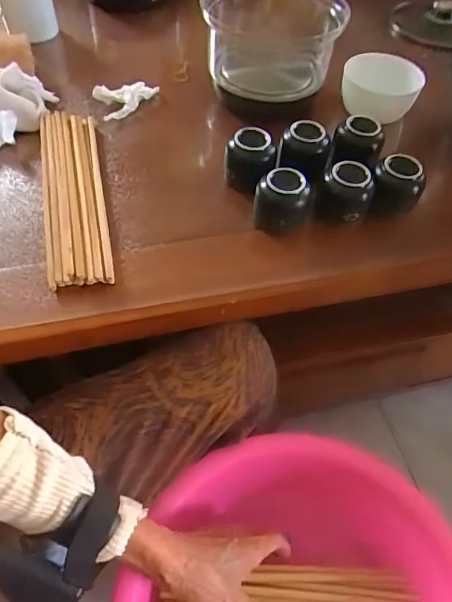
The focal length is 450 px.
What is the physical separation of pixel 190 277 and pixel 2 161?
26.3 cm

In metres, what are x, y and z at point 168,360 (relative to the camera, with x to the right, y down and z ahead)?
(-0.051, 0.053, 0.399)

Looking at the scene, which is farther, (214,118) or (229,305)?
(214,118)

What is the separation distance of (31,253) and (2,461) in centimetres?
20.3

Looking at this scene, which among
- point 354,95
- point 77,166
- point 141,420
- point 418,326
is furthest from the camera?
point 418,326

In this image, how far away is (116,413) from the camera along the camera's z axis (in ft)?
1.23

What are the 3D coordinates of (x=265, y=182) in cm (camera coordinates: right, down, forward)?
(3.7, -11.2, 42.4)

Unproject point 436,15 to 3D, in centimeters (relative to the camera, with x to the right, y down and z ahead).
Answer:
(33.1, -45.1, 70.4)

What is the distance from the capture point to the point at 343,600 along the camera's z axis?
1.374ft

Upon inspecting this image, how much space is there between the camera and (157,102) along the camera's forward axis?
572 millimetres

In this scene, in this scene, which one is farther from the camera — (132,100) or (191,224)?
(132,100)

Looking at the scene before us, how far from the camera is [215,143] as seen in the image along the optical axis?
599mm

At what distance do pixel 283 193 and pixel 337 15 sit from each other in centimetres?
24.6

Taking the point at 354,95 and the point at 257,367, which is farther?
the point at 354,95

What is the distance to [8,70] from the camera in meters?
0.52

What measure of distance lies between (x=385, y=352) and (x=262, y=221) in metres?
0.31

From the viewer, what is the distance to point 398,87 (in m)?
0.53

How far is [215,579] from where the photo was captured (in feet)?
1.15

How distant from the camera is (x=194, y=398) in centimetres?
37.9

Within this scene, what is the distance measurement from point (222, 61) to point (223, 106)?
0.06 meters

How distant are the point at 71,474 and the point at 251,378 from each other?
0.541ft

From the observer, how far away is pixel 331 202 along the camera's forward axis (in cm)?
42.8

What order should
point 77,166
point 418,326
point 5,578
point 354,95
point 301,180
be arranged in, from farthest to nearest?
point 418,326, point 354,95, point 77,166, point 301,180, point 5,578
